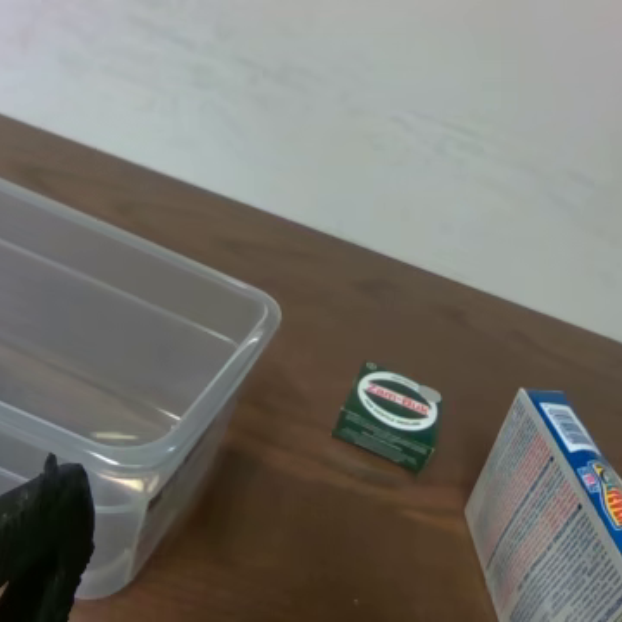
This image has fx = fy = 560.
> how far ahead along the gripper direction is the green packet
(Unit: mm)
The green packet: 230 millimetres.
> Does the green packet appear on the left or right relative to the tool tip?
Looks like right.
